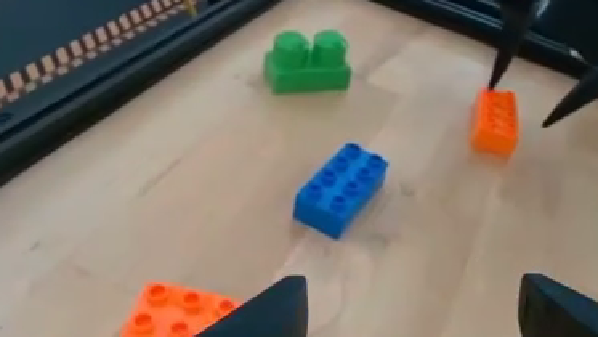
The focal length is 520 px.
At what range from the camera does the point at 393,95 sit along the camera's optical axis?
16.93 inches

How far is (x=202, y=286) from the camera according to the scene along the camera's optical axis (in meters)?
0.270

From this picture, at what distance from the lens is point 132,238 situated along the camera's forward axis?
0.289 meters

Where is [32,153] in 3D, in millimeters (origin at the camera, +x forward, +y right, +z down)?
(322, -152, -8)

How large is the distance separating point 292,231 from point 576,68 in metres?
0.361

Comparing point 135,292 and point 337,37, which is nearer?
point 135,292

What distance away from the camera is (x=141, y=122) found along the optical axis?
364 millimetres

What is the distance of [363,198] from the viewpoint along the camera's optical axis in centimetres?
31.4

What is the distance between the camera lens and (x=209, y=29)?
439 millimetres

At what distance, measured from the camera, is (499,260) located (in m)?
0.305

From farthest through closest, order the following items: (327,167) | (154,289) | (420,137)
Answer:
(420,137) > (327,167) > (154,289)

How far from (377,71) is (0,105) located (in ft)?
4.954

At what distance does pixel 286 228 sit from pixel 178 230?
0.060 m

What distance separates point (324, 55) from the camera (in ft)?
1.336

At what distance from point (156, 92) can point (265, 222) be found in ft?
0.472

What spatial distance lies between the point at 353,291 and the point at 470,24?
1.171ft

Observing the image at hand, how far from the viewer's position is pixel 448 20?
532 mm

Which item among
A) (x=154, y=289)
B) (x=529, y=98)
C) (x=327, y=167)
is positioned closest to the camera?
(x=154, y=289)

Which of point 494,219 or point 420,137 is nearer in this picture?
point 494,219

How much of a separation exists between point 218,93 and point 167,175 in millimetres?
95

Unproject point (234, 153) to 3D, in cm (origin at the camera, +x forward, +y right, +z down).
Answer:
(35.2, -4.1, -0.9)

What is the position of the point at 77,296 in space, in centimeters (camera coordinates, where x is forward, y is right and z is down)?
(25.8, -10.5, 6.2)

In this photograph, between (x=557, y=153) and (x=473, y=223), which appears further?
(x=557, y=153)
